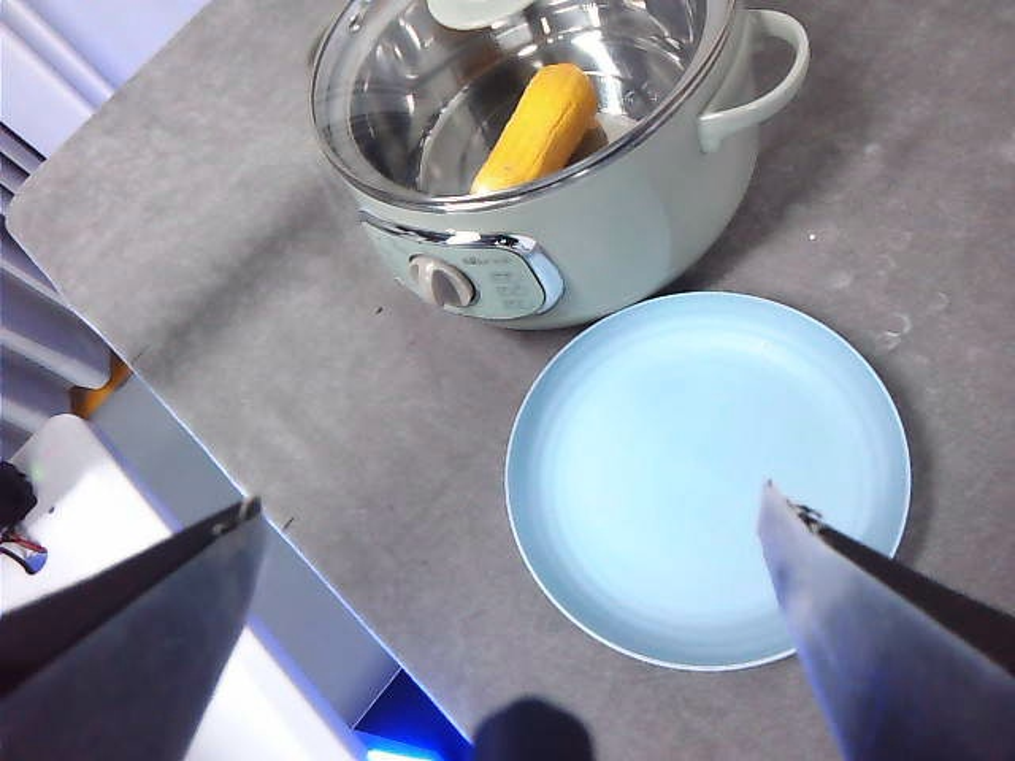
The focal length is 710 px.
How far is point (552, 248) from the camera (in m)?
0.362
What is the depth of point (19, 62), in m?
1.220
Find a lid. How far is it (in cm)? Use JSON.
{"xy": [414, 95], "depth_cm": 46.7}
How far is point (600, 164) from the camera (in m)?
0.330
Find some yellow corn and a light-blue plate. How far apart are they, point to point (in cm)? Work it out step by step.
Yellow corn: pixel (555, 111), depth ≈ 41.2 cm
Light-blue plate: pixel (692, 397), depth ≈ 40.3 cm
Gap in the image plane ≈ 18.1 cm
Depth gap = 41.2 − 40.3 = 0.9 cm
Total distance = √(gap in the image plane² + depth gap²) = √(18.1² + 0.9²) = 18.1 cm
